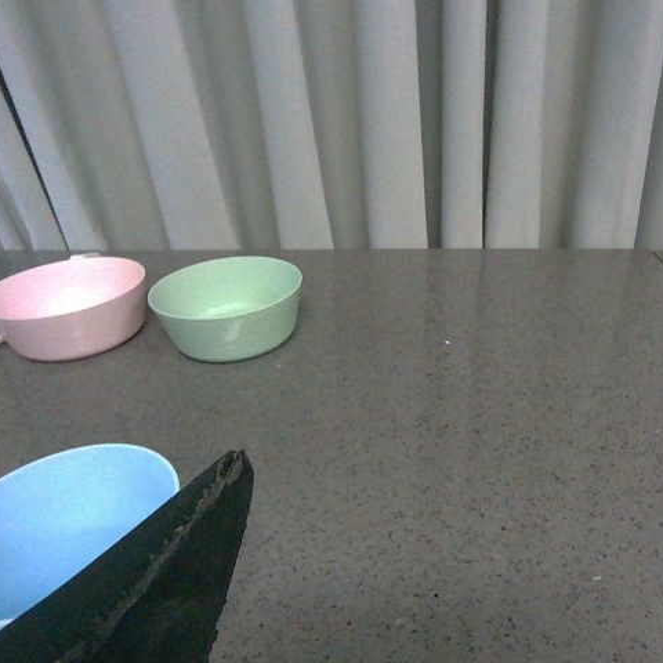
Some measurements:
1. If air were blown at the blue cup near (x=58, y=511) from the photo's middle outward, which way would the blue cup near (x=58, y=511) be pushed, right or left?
left
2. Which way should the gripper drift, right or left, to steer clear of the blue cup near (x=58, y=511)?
right
